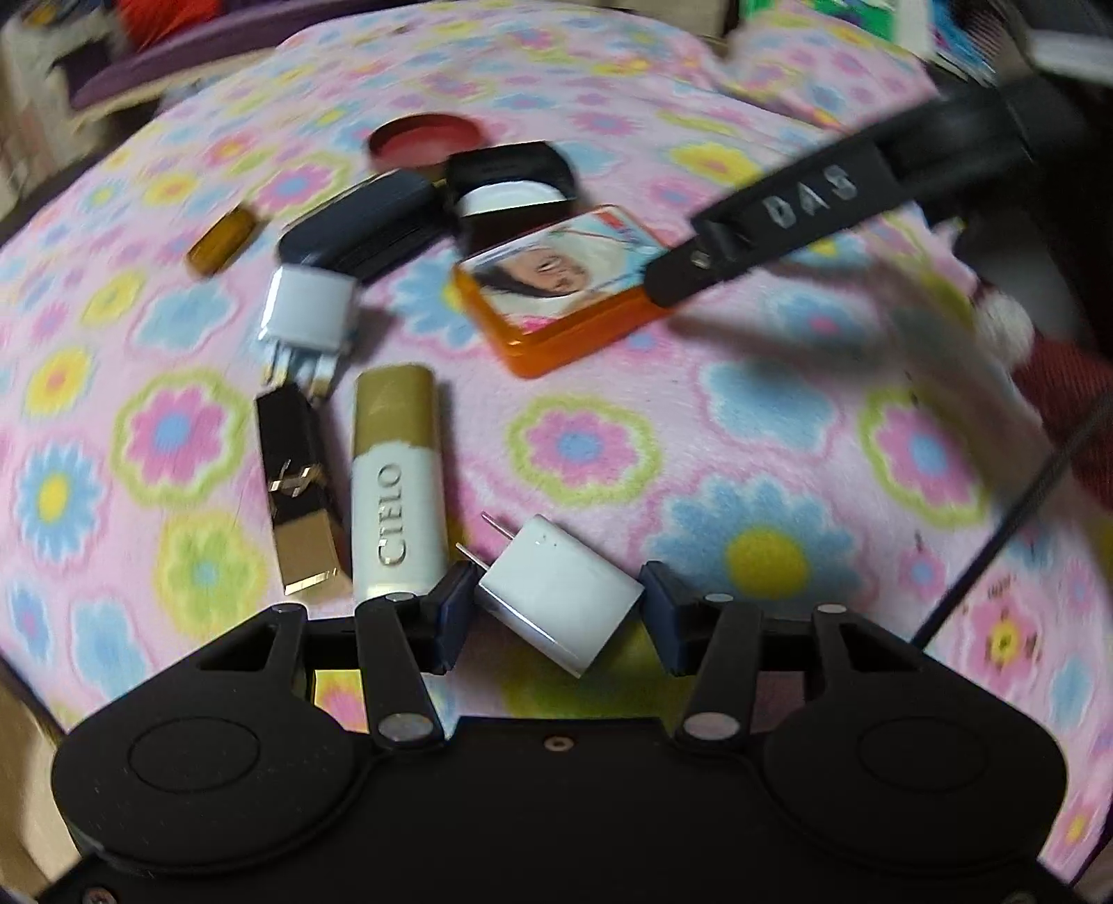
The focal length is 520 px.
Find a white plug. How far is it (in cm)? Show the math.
Position in the image: (554, 591)
Endpoints: (507, 627), (572, 537)
Size in the image = sqrt((572 - 507)^2 + (627 - 537)^2) = 111 px
True size: about 3.0 cm
Depth = focal length * true size / size in the image = 520 * 3.0 / 111 = 14.1 cm
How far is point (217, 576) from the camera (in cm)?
15.5
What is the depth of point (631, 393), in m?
0.193
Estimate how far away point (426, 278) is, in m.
0.222
